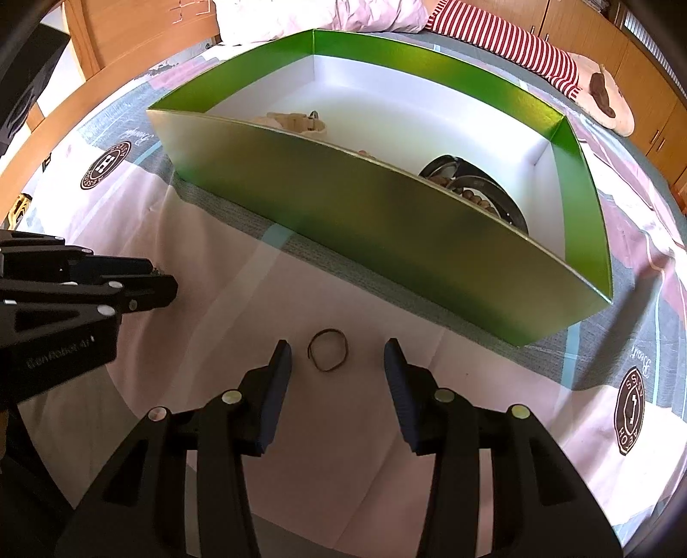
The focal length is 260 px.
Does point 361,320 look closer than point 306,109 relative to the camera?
Yes

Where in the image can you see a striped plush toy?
(528, 47)

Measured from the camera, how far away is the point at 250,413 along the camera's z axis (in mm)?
70

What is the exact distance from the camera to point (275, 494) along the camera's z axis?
93 millimetres

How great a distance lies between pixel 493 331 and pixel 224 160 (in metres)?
0.17

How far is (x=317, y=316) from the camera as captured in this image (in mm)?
133

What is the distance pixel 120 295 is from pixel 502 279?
15.8cm

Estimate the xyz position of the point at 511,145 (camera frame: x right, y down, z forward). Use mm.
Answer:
(172, -134, 198)

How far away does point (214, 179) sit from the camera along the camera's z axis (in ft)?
0.49

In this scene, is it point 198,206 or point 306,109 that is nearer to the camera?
point 198,206

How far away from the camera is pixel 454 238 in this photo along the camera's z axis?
91 millimetres

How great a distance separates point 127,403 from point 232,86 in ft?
0.81

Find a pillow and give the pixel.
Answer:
[317,16]

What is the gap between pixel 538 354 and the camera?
0.12 m

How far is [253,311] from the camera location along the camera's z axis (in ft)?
0.44

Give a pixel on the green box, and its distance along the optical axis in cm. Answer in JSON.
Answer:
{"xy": [386, 223], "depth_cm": 10.5}

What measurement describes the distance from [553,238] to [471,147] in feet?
0.40

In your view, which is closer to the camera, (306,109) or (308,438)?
(308,438)

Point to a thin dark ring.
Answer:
(328, 349)

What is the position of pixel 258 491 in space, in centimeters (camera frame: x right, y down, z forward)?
(-3.9, 10.3, 9.3)

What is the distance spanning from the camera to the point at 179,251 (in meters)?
0.15
